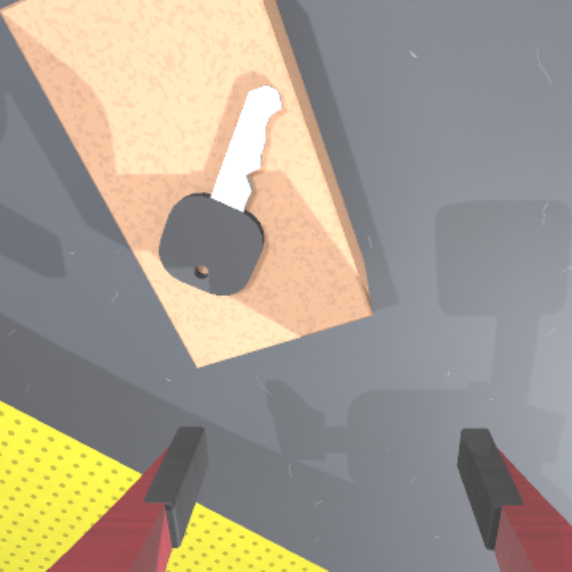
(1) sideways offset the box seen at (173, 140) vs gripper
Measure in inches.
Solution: 1.6 in to the left.
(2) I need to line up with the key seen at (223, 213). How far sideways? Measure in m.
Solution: 0.028 m to the left.
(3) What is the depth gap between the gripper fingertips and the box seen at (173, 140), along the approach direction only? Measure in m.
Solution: 0.007 m.
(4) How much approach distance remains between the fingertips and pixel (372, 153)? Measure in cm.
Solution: 5.1 cm.
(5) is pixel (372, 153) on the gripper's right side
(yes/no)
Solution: Yes.
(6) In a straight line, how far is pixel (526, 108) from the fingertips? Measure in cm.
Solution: 12.5 cm.
